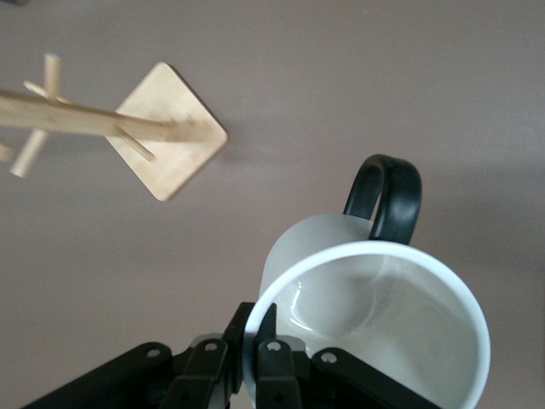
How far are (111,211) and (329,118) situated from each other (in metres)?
0.403

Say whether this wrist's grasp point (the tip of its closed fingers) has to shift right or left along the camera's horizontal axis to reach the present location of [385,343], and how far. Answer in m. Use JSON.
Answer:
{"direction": "right", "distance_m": 0.071}

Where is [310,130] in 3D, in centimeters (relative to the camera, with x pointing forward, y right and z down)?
(49.1, 5.2, -11.5)

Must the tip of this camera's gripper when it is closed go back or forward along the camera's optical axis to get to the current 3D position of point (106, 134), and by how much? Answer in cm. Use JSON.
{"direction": "forward", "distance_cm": 22.0}

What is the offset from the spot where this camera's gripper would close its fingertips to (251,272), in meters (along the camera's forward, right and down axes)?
(0.374, -0.028, 0.042)

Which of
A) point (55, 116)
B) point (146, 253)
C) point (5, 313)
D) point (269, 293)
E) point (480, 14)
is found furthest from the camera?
point (5, 313)

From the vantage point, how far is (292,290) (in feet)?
0.639

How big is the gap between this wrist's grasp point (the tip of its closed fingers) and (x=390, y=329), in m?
0.076

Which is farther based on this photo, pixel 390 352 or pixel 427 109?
pixel 427 109

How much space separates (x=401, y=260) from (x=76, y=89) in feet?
1.989

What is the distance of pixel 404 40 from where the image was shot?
45.0 cm

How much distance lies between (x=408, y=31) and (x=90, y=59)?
499 millimetres

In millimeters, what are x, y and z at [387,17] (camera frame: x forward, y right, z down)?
(450, 155, -262)

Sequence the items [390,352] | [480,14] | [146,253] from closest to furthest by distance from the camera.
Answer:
[390,352] < [480,14] < [146,253]

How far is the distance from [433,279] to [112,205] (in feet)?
1.816

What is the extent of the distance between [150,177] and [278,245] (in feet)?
1.407

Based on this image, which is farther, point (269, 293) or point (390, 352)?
point (390, 352)

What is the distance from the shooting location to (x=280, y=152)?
50.3 centimetres

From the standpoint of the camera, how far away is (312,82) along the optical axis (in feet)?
1.577

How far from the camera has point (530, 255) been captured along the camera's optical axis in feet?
1.495

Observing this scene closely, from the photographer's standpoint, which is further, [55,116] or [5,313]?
[5,313]

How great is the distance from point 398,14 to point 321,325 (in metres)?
0.440

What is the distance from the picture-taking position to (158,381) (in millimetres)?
106

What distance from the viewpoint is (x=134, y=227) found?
57.0 cm

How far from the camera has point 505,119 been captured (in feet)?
1.442

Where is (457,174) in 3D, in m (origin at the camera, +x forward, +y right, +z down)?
(0.460, 0.256, -0.047)

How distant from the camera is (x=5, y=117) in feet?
0.893
